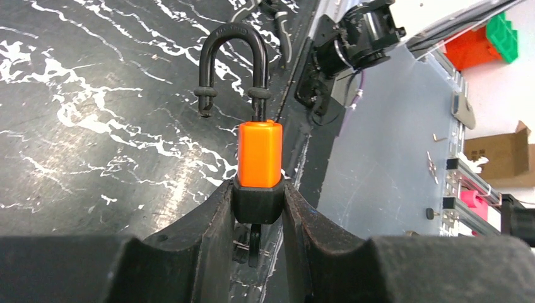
Question: Relative to the small orange padlock, is the key up or down in the image?
Answer: Down

Question: From what you can see, is the small orange padlock too wide to fit between fingers opened to 0.3 in? Return a boolean.
Answer: True

